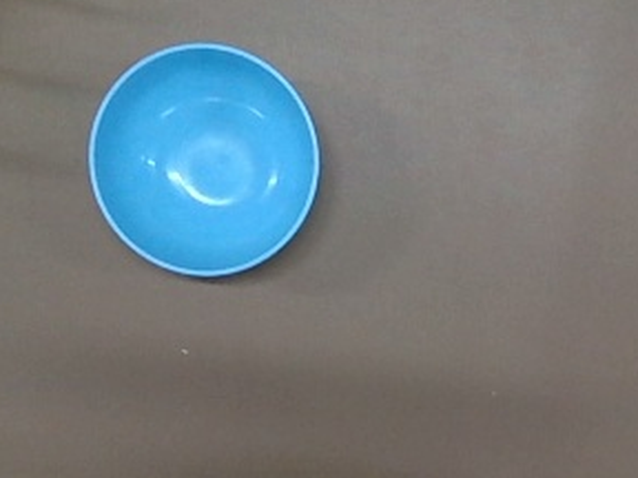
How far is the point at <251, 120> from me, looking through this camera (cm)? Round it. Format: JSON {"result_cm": 55}
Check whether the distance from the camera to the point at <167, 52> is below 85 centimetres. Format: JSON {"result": true}
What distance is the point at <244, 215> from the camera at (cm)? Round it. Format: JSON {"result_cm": 55}
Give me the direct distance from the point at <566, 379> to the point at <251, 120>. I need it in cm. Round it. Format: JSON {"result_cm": 27}
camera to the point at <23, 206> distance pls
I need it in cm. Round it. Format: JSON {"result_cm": 57}
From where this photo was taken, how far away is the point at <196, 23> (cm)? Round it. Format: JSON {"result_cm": 56}
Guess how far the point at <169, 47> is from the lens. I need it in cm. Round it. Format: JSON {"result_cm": 57}
